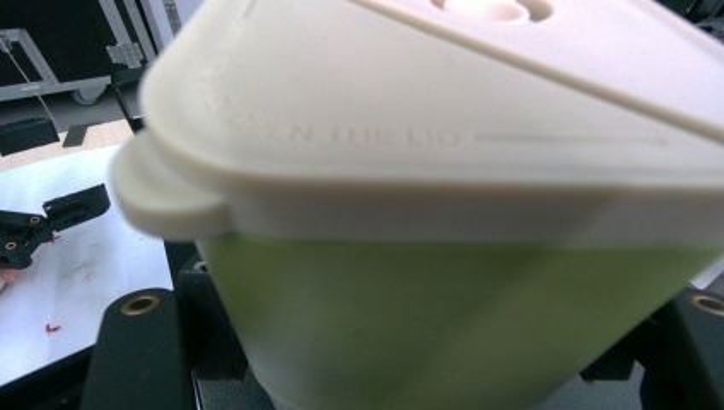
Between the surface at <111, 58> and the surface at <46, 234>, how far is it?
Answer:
1.518 m
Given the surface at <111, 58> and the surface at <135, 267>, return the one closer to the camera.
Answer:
the surface at <135, 267>
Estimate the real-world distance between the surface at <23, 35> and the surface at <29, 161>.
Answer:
1.258 m
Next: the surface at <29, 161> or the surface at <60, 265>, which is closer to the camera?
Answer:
the surface at <60, 265>
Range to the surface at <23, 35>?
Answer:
1.264 m
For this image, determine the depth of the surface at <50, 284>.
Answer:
0.312 m
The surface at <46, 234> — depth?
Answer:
0.258 m
